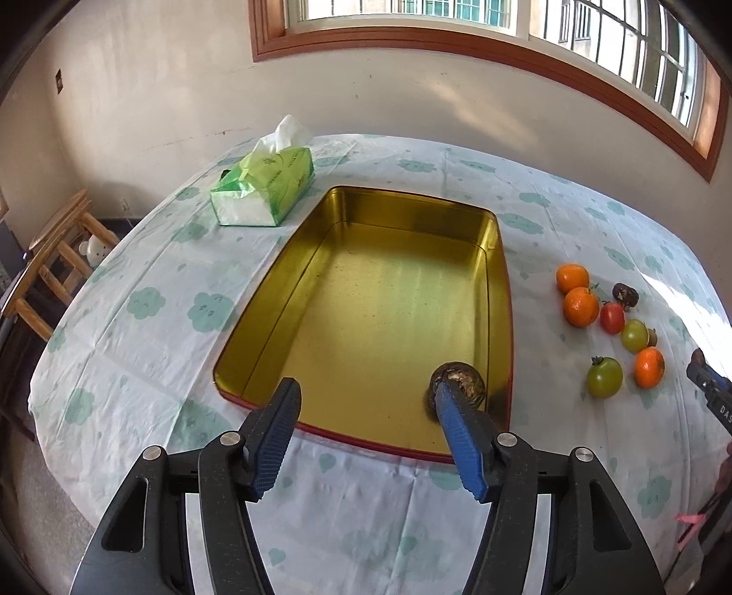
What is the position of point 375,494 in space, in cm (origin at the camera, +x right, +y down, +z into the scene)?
(0.5, 11.7, 15.1)

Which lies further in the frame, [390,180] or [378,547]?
[390,180]

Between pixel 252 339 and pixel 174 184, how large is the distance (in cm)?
133.3

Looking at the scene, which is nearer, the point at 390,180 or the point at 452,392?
the point at 452,392

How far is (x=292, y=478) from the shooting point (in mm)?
157

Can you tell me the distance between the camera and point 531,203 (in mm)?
367

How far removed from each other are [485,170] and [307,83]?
1.945ft

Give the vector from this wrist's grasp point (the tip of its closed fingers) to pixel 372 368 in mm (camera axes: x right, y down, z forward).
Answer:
(4, 9, 76)

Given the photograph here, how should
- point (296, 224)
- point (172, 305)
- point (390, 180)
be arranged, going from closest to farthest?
point (172, 305)
point (296, 224)
point (390, 180)

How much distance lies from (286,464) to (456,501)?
0.12m

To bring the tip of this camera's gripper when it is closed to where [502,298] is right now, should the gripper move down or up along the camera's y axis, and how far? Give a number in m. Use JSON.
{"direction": "up", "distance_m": 0.043}

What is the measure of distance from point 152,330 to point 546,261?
44.5cm

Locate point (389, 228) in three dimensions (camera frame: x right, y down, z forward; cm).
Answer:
(2.5, -9.2, 30.6)

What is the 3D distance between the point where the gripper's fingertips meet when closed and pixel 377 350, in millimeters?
85

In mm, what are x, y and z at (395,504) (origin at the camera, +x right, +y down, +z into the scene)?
(18, 122, 147)

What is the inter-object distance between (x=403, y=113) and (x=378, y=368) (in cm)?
72.3

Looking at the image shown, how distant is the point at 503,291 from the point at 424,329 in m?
0.07

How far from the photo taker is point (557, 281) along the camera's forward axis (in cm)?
25.0

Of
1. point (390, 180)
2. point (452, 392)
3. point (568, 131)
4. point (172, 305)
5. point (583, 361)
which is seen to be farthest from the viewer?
point (568, 131)

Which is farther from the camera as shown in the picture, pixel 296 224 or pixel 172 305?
pixel 296 224

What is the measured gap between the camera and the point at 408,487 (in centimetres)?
15.4

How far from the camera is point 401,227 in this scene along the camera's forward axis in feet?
0.99

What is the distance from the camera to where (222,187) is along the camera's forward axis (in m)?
0.29

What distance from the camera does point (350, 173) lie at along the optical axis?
406 mm

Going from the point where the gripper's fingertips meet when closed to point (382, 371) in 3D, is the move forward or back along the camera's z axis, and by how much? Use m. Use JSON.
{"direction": "forward", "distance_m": 0.074}

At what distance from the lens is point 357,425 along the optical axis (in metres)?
0.18

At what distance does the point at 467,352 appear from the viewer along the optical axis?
0.700 ft
